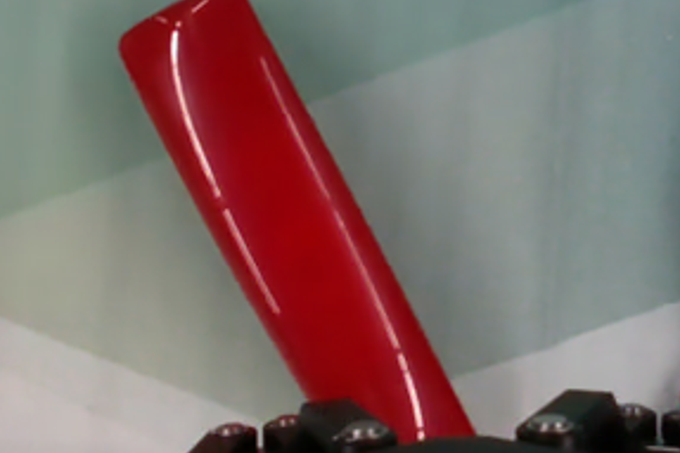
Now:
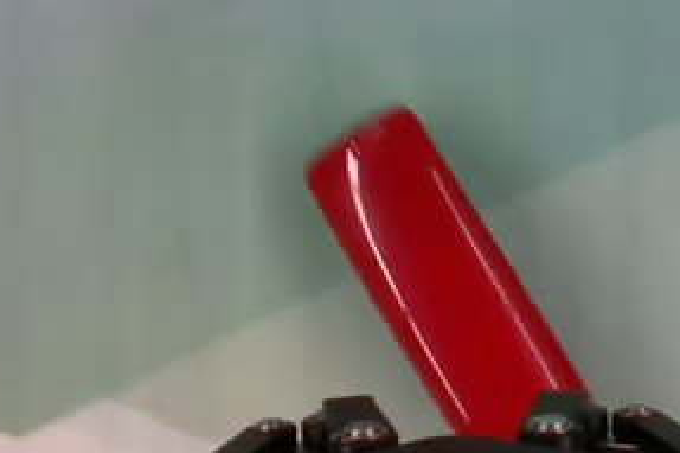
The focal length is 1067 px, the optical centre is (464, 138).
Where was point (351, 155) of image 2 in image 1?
[175, 32]
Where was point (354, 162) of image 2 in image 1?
[177, 40]
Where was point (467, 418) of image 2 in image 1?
[270, 304]
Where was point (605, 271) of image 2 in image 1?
[424, 168]
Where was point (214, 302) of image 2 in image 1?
[10, 173]
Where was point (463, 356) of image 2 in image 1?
[270, 241]
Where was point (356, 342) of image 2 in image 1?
[162, 225]
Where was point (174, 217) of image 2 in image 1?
out of view
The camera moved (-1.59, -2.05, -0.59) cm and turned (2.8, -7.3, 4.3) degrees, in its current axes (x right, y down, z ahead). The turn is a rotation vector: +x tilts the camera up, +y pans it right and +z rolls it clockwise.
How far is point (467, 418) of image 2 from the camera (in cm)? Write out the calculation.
In image 1: (270, 304)
Lens distortion: small
Corrected for the turn = (270, 304) rotated by (-2.8, 7.3, -4.3) degrees = (422, 364)
Disparity in y = 364 - 418 = -54 px
Pixels from centre = 364 - 138 = 226 px
Depth = (focal length * move down - pixels from centre * move ahead) / disparity = (1067 * (-2.05) - 226 * (-0.59)) / (-54) = (-2187.35 - (-133.34)) / (-54) = -2054.01 / (-54) = 38.0 cm
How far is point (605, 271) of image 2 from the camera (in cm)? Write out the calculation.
In image 1: (424, 168)
Lens distortion: small
Corrected for the turn = (424, 168) rotated by (-2.8, 7.3, -4.3) degrees = (565, 218)
Disparity in y = 218 - 271 = -53 px
Pixels from centre = 218 - 138 = 80 px
Depth = (focal length * move down - pixels from centre * move ahead) / disparity = (1067 * (-2.05) - 80 * (-0.59)) / (-53) = (-2187.35 - (-47.2)) / (-53) = -2140.15 / (-53) = 40.4 cm
